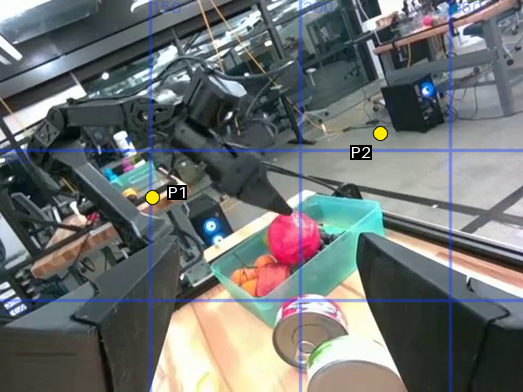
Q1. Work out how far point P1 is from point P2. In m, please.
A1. approx. 2.98m

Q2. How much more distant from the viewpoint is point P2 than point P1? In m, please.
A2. approx. 2.28m

